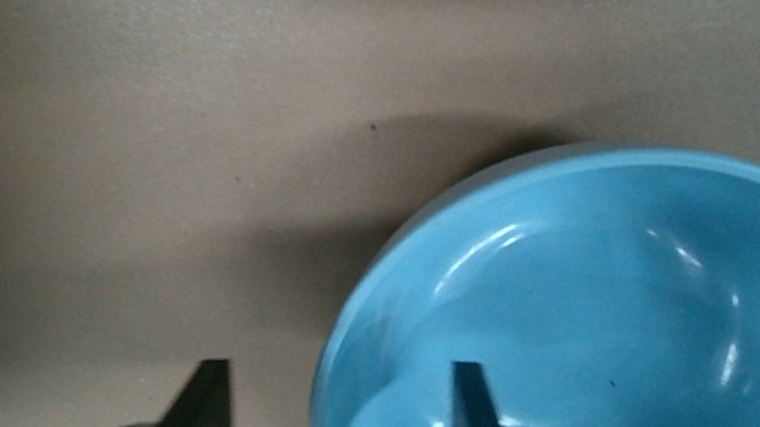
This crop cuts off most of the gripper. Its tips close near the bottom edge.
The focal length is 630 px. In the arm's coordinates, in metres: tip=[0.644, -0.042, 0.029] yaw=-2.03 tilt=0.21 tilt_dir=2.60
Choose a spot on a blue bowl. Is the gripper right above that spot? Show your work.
Blue bowl: at (676, 305)
Where the gripper would land: (338, 416)
Gap right in the picture ≈ 0.094 m
Gap up in the picture ≈ 0.019 m
Picture right, in the arm's axes = (cos(yaw), sin(yaw)) = (cos(-2.03), sin(-2.03)) = (-0.443, -0.896)
Picture up, in the arm's axes = (-sin(yaw), cos(yaw)) = (0.896, -0.443)
Move = gap right · picture right + gap up · picture up = 0.094 · (-0.443, -0.896) + 0.019 · (0.896, -0.443) = (-0.025, -0.093) m
Goal = tip + move = (0.644, -0.042) + (-0.025, -0.093) = (0.619, -0.135) m
Distance to move = √((-0.025)² + (-0.093)²) = 0.096 m
Lined up (within 0.02 m)? 0.096 ≥ 0.02, so no
